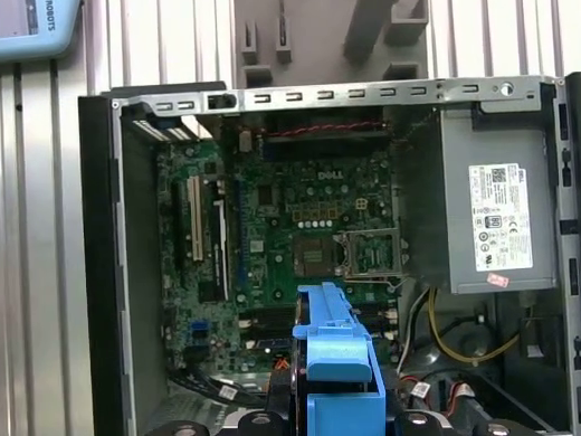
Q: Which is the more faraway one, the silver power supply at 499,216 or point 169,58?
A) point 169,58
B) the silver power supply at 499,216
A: A) point 169,58
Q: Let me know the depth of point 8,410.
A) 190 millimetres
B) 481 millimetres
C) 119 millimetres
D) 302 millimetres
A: B) 481 millimetres
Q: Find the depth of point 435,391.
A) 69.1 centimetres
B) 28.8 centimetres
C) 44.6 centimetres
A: C) 44.6 centimetres
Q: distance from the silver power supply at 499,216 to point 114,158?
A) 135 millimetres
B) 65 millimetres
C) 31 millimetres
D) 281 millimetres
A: D) 281 millimetres
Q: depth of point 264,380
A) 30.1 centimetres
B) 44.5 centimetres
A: B) 44.5 centimetres
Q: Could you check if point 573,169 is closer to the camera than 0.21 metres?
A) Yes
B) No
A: B) No
